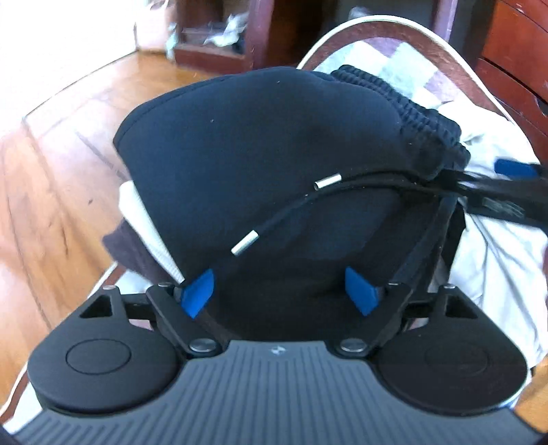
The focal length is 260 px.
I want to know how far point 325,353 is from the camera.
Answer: 6.1 centimeters
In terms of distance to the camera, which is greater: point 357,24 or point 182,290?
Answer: point 357,24
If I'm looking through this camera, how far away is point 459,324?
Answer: 6.3 centimeters
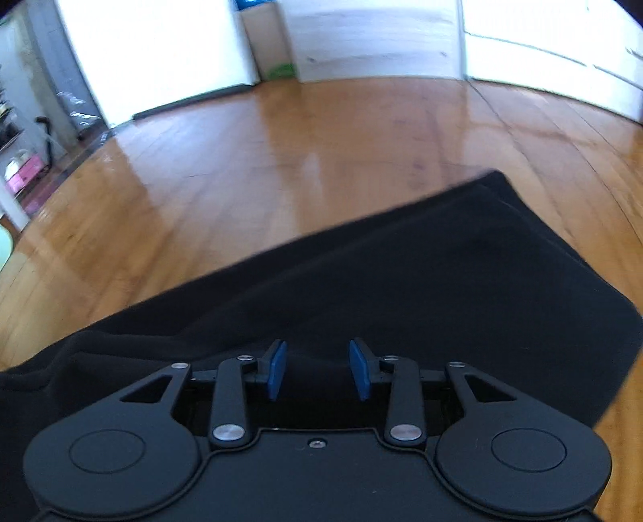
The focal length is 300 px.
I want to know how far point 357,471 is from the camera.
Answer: 4.7 centimeters
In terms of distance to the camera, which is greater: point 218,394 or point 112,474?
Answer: point 218,394
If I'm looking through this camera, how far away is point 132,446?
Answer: 4.6 centimeters
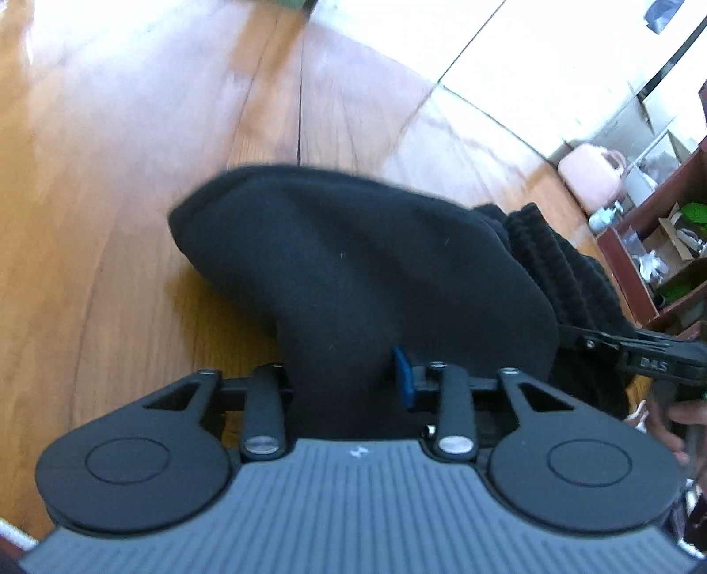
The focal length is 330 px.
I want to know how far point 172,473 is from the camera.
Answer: 4.9 centimeters
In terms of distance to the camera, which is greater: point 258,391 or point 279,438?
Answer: point 258,391
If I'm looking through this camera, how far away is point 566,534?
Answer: 3.6 centimeters
